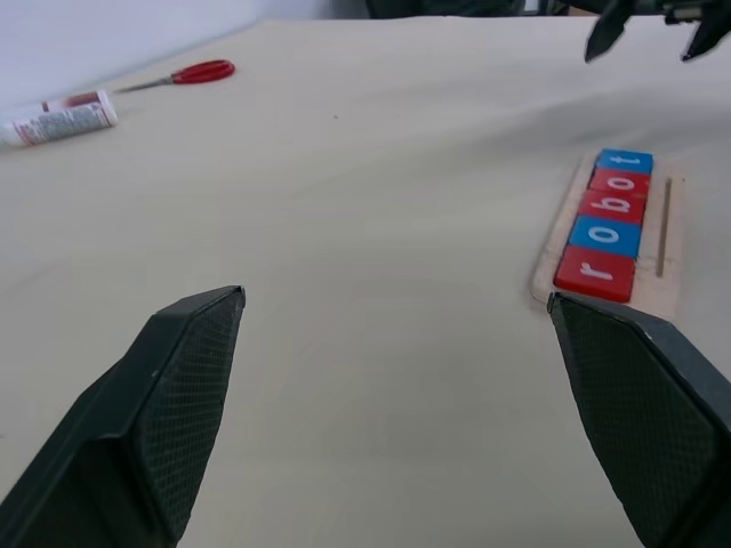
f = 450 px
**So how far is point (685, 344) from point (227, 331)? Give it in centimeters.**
Around 8.2 centimeters, point to point.

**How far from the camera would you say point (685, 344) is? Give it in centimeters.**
Maybe 6.8 centimeters.

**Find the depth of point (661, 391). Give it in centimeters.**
Depth: 6.4 centimeters.

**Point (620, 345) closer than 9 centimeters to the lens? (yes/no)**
yes

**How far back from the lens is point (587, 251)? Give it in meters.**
Around 0.223 meters.

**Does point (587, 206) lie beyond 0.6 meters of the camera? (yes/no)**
no

